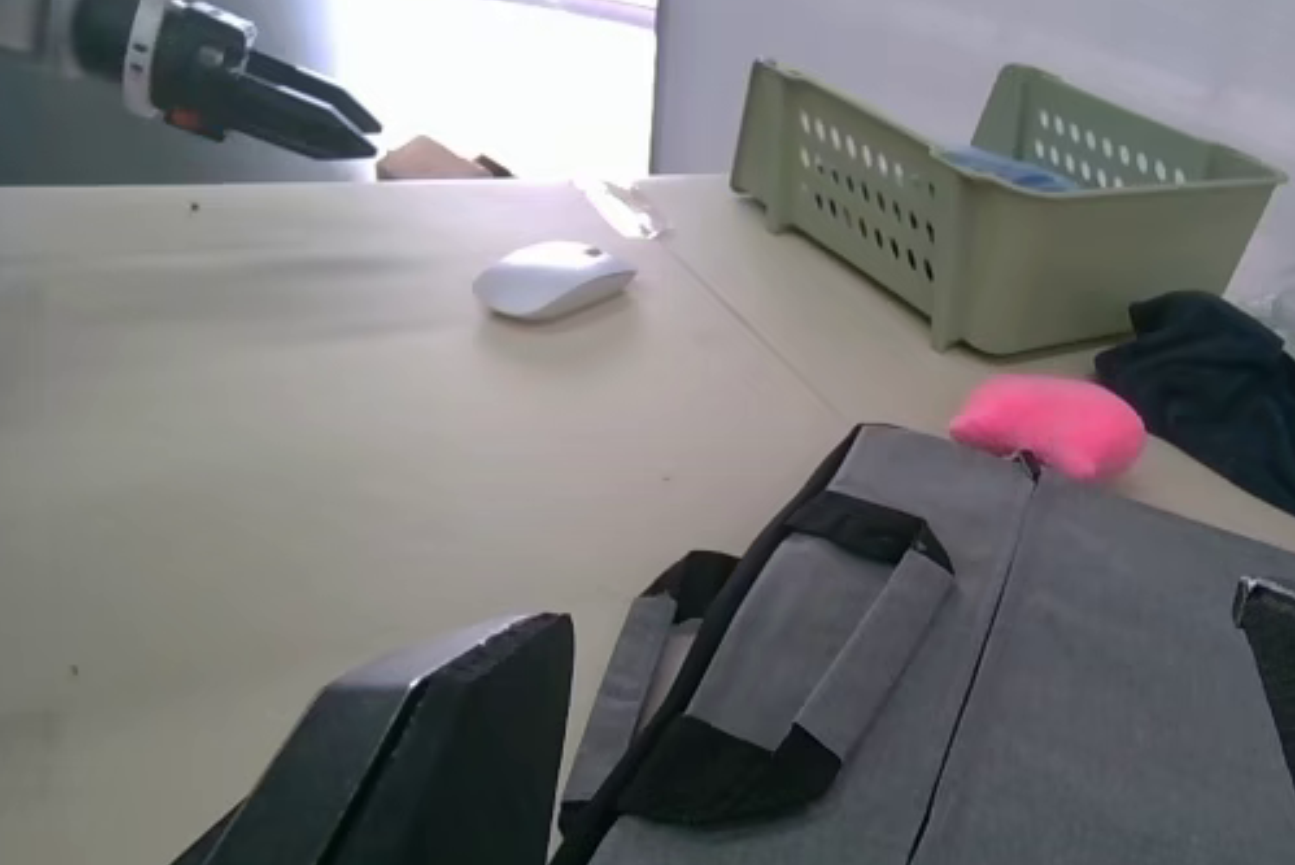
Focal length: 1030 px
Prompt: To get the white mouse onto the fluffy pink plush charm, is the required image direction down or up?
[A] down
[B] up
Response: A

Prompt: With respect to the white mouse, is the fluffy pink plush charm on the right or the left as seen in the photo?
[A] left
[B] right
Response: B

